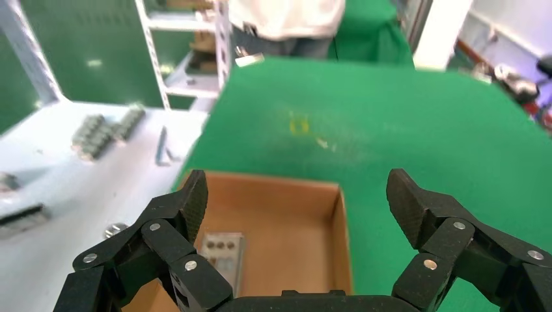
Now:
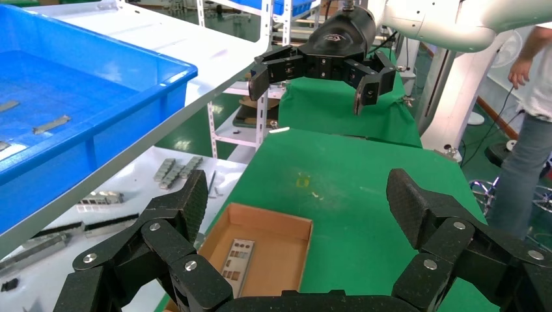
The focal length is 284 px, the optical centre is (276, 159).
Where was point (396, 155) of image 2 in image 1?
[415, 79]
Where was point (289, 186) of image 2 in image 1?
[280, 134]
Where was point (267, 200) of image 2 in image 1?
[250, 159]
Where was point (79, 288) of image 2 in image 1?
on the gripper
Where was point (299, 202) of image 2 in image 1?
[301, 157]
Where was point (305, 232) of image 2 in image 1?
[328, 206]
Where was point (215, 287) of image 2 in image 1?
on the gripper
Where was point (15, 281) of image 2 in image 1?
out of view
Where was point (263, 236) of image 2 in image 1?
[255, 221]
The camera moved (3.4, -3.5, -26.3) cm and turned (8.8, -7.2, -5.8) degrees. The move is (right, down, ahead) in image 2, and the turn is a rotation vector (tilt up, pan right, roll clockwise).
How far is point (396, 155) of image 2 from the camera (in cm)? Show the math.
Match in image 1: (415, 79)
Lens distortion: small
Without the rotation = (415, 79) rotated by (-8.8, 7.2, 5.8) degrees = (463, 137)
Parallax in x = 463 - 396 = 67 px
Pixels from centre = 463 - 276 = 187 px
Depth = (focal length · move right - pixels from centre · move ahead) / parallax = (284 · 3.4 - 187 · (-26.3)) / 67 = (965.6 - (-4918.1)) / 67 = 5883.7 / 67 = 87.8 cm
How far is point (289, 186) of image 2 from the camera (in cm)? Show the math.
Match in image 1: (280, 134)
Lens distortion: small
Without the rotation = (280, 134) rotated by (-8.8, 7.2, 5.8) degrees = (316, 180)
Parallax in x = 316 - 289 = 27 px
Pixels from centre = 316 - 276 = 40 px
Depth = (focal length · move right - pixels from centre · move ahead) / parallax = (284 · 3.4 - 40 · (-26.3)) / 27 = (965.6 - (-1052)) / 27 = 2017.6 / 27 = 74.7 cm
